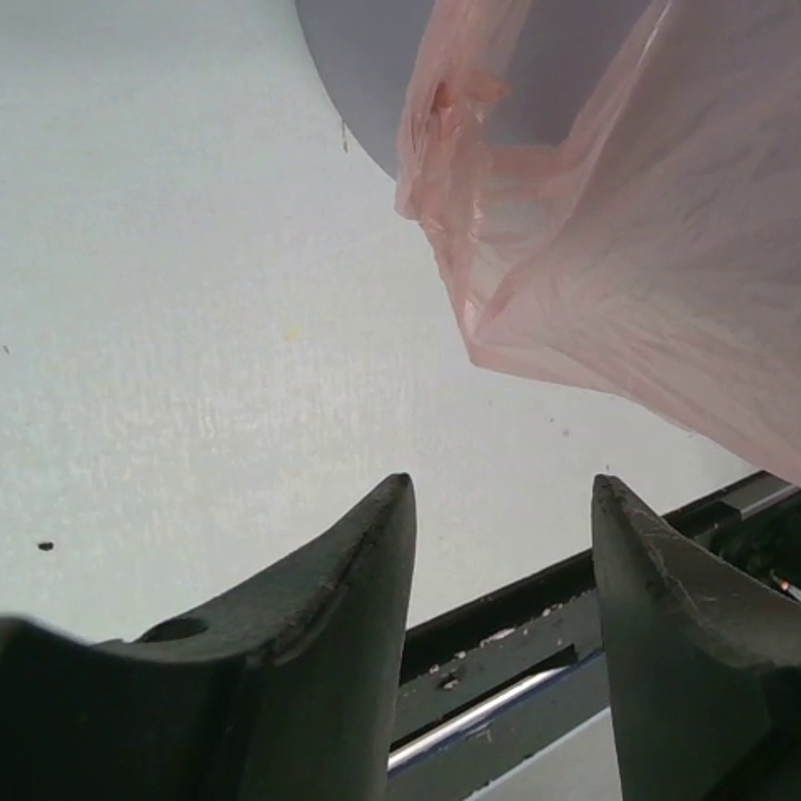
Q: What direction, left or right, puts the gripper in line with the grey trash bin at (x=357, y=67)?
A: left
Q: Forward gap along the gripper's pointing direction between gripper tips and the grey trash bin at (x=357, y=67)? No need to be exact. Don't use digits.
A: sixteen centimetres
